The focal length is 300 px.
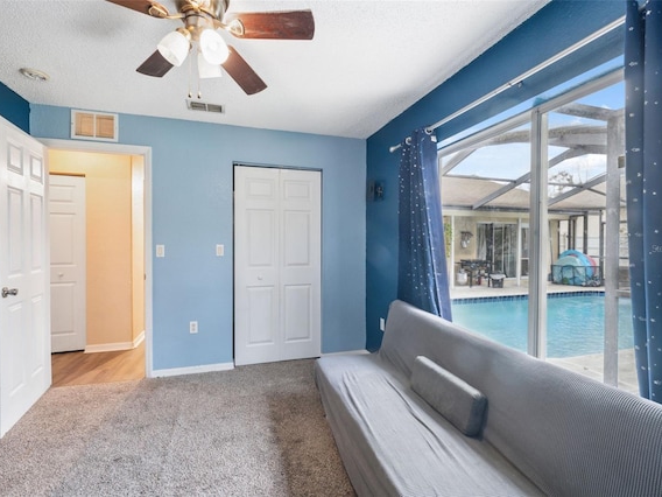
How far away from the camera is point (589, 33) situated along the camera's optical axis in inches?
53.6

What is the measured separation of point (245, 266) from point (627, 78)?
289 cm

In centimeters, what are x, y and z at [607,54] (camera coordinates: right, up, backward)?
(115, 81, -131)

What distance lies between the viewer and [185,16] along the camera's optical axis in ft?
4.46

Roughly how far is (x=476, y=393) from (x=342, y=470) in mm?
860

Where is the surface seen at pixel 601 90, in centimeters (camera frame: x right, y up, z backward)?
(125, 73, -145)

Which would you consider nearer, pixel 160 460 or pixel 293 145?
pixel 160 460

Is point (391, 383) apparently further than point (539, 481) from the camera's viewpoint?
Yes

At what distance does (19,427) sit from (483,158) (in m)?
3.75

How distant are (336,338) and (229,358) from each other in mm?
1162

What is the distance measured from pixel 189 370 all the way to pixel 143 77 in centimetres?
253

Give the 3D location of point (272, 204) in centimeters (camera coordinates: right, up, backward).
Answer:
(-63, 46, -318)

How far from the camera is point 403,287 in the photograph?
2603 millimetres

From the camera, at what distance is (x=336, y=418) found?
176cm

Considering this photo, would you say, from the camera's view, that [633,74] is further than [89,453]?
No

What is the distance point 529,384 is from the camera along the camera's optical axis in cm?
131

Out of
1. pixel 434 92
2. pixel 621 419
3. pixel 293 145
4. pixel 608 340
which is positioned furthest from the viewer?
pixel 293 145

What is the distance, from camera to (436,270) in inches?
88.1

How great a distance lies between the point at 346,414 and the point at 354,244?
208cm

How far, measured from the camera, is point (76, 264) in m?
3.37

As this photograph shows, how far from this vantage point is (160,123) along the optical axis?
111 inches

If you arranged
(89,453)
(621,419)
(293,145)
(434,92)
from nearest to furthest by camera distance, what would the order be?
(621,419) → (89,453) → (434,92) → (293,145)

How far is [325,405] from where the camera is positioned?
202 centimetres
